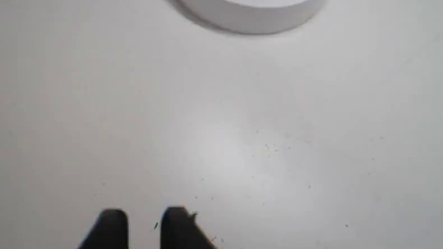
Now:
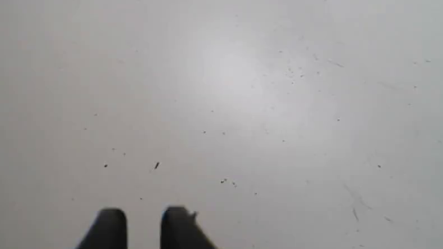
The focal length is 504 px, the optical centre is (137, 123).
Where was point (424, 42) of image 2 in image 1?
[378, 122]
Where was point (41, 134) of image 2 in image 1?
[57, 200]
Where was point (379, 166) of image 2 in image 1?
[346, 225]
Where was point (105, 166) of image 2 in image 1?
hidden
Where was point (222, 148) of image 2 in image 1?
[212, 211]
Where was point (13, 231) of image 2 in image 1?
out of view
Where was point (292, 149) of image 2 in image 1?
[271, 211]
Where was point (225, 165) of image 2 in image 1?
[214, 225]
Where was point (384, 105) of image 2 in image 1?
[347, 174]
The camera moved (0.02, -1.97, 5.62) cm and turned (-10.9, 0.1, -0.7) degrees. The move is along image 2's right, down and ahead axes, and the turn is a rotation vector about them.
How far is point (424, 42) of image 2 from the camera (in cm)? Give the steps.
Same point in image 1: (378, 122)
Lens distortion: small
Without the rotation = (378, 122) rotated by (10.9, -0.1, 0.7) degrees = (382, 28)
Disparity in x = 382 − 424 = -42 px
Pixels from centre = 382 − 137 = 245 px
Depth = (focal length × move right − pixels from centre × move ahead) ÷ disparity = (504 × 0.02 − 245 × 5.62) ÷ (-42) = (10.08 − 1376.9) ÷ (-42) = -1366.82 ÷ (-42) = 32.5 cm
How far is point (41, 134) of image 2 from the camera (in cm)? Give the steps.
Same point in image 1: (57, 200)
Lens distortion: small
Without the rotation = (57, 200) rotated by (10.9, -0.1, 0.7) degrees = (57, 103)
Disparity in y = 103 − 134 = -31 px
Pixels from centre = 103 − 123 = -20 px
Depth = (focal length × move down − pixels from centre × move ahead) ÷ disparity = (504 × (-1.97) − (-20) × 5.62) ÷ (-31) = (-992.88 − (-112.4)) ÷ (-31) = -880.48 ÷ (-31) = 28.4 cm
